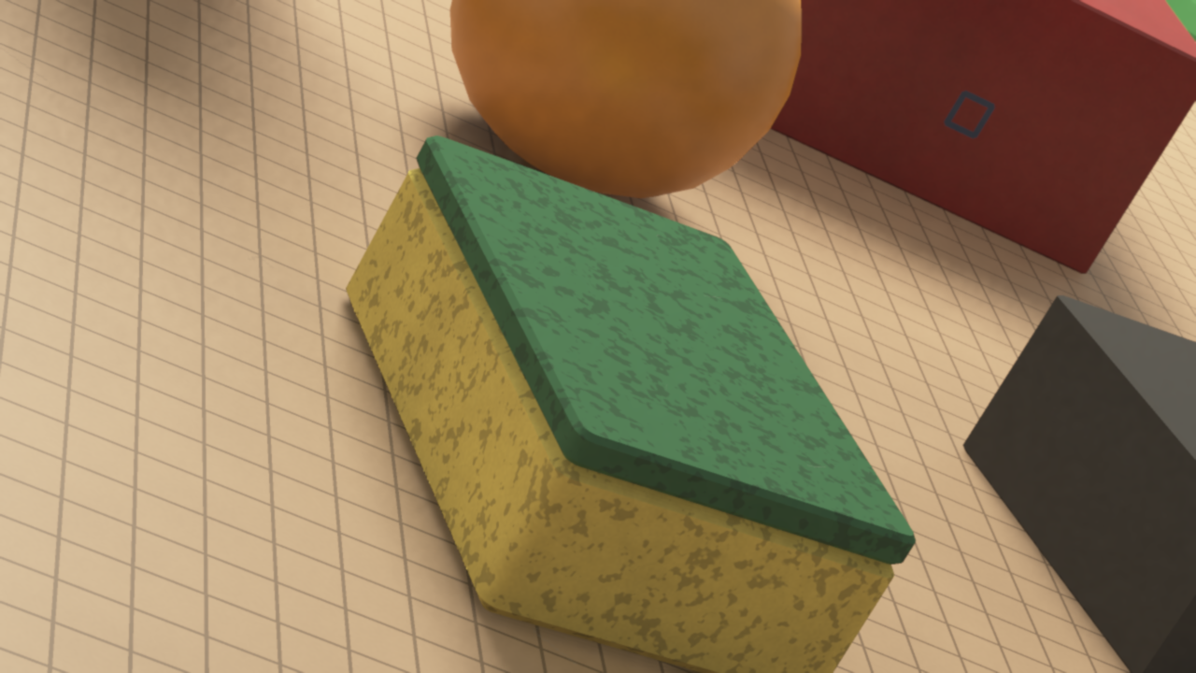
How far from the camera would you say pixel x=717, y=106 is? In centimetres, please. 67.6
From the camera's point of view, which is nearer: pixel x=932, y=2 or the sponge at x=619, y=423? sponge at x=619, y=423
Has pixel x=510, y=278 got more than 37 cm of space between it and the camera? yep
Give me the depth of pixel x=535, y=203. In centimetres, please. 57.7
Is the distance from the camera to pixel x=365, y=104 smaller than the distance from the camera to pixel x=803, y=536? nope
